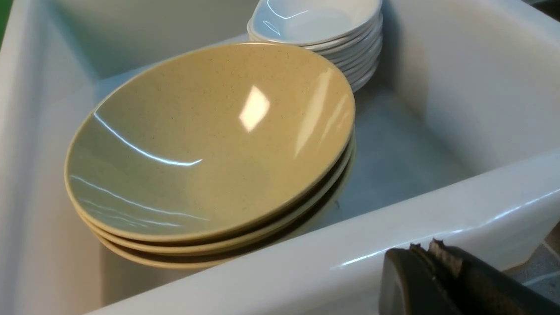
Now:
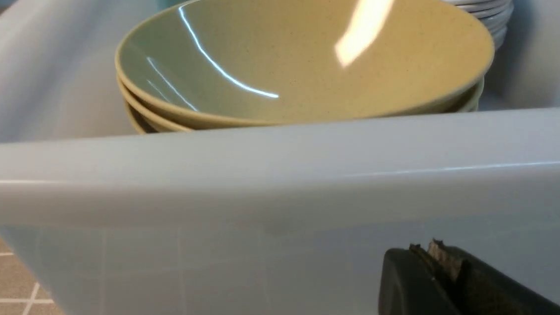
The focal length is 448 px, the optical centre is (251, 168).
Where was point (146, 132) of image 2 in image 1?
[107, 255]
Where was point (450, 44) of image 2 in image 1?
[328, 97]
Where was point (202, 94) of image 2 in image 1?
[142, 182]
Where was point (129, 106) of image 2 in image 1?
[87, 235]
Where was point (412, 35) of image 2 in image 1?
[299, 87]
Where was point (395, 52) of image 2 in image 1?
[290, 103]
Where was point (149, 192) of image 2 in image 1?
out of view
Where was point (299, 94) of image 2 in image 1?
[223, 150]
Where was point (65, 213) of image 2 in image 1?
out of view
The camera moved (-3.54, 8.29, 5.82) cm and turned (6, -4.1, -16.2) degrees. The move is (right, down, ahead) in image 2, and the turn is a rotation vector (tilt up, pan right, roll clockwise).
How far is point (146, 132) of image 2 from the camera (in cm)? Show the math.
Same point in image 1: (107, 255)
Lens distortion: small
Without the rotation = (107, 255) rotated by (-6, 4.1, 16.2) degrees = (114, 262)
Shift in y = 262 - 132 = 130 px
Pixels from centre = 262 - 168 = 94 px
Depth = (focal length * move down - pixels from centre * move ahead) / shift = (448 * 8.29 - 94 * 5.82) / 130 = (3713.92 - 547.08) / 130 = 3166.84 / 130 = 24.4 cm
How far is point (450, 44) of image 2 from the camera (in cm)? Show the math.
Same point in image 1: (328, 97)
Lens distortion: small
Without the rotation = (328, 97) rotated by (-6, 4.1, 16.2) degrees = (371, 172)
Shift in y = 172 - 44 = 128 px
Pixels from centre = 172 - 168 = 4 px
Depth = (focal length * move down - pixels from centre * move ahead) / shift = (448 * 8.29 - 4 * 5.82) / 128 = (3713.92 - 23.28) / 128 = 3690.64 / 128 = 28.8 cm
